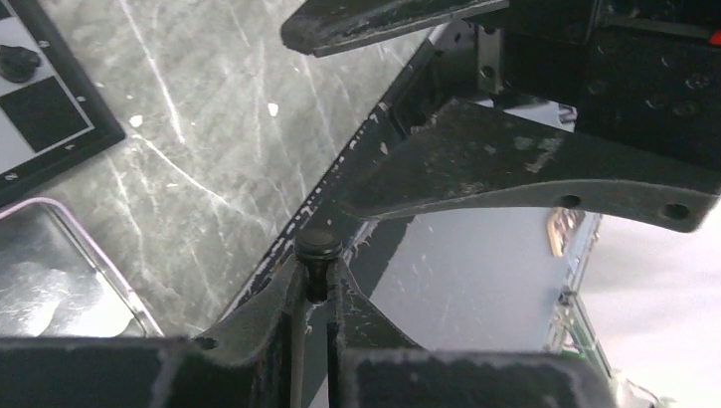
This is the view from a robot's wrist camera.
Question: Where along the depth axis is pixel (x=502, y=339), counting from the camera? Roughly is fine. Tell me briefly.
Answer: 60 cm, roughly.

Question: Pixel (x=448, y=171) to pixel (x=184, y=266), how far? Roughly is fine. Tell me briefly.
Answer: About 21 cm apart.

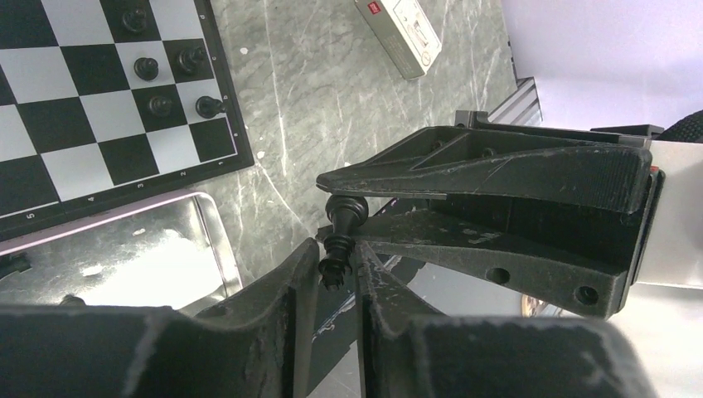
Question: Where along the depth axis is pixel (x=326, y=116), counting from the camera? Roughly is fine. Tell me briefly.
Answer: 39 cm, roughly.

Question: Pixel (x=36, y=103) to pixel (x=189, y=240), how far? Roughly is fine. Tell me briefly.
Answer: About 14 cm apart.

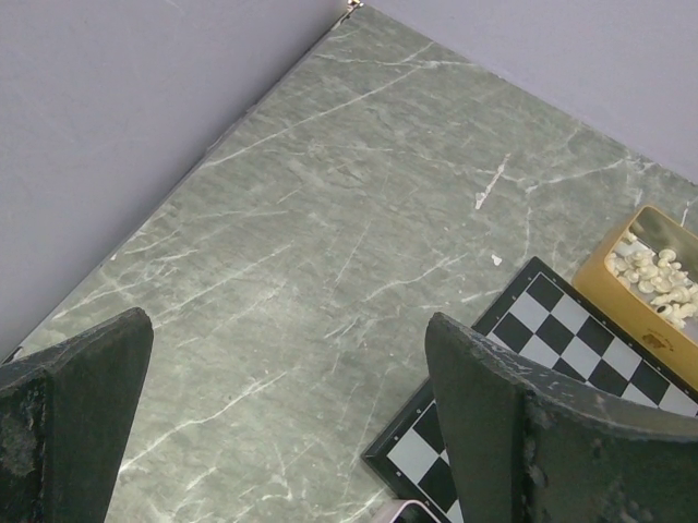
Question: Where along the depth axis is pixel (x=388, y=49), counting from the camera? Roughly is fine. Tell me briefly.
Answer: 64 cm, roughly.

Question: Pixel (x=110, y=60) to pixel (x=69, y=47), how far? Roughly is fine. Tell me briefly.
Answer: About 4 cm apart.

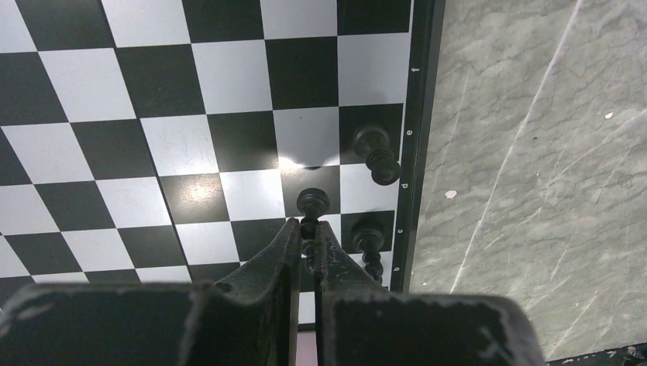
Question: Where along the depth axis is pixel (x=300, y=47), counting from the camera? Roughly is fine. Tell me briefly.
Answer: 15 cm, roughly.

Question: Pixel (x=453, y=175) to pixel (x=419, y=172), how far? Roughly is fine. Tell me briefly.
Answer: About 3 cm apart.

